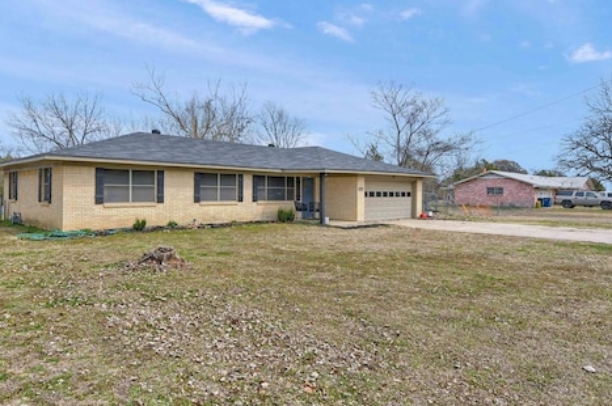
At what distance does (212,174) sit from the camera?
52.2 ft

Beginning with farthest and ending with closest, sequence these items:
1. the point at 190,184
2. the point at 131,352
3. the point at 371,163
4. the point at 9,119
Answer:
the point at 9,119, the point at 371,163, the point at 190,184, the point at 131,352

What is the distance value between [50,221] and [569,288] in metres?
13.6

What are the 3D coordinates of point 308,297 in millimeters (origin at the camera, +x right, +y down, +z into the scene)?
(39, 1311, 5913)

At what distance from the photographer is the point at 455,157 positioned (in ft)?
130

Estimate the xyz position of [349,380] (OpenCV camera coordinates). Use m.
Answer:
(0.35, 1.41, 3.41)

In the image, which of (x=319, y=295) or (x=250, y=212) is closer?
(x=319, y=295)

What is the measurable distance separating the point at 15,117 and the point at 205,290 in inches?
1388

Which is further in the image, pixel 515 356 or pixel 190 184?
pixel 190 184

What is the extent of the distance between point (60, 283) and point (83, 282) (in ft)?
0.98

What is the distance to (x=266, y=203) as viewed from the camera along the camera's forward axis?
17.7m

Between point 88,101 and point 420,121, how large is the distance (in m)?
27.1

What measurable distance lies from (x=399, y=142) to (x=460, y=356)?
33767 mm

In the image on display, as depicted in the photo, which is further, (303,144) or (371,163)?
(303,144)

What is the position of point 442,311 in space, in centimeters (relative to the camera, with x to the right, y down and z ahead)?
(172, 136, 538)

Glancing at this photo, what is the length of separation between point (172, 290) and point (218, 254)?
10.4 feet

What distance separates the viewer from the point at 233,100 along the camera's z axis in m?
34.3

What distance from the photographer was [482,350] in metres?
4.09

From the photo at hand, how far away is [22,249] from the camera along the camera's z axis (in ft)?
31.7

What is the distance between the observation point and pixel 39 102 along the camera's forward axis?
3348 cm

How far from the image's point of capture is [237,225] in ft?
51.9

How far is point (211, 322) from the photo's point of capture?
476 centimetres

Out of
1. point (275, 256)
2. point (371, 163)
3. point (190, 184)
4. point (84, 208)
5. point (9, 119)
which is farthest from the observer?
point (9, 119)
